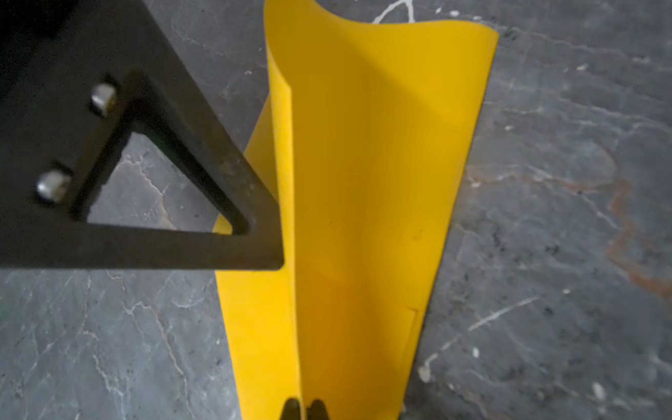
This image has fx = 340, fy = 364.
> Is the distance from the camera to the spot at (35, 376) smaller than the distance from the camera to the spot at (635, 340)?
No
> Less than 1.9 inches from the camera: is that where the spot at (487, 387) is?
No
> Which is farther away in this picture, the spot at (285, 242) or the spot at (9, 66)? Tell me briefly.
The spot at (285, 242), it's more distant.
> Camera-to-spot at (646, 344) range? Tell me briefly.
It's about 3.5 inches away.
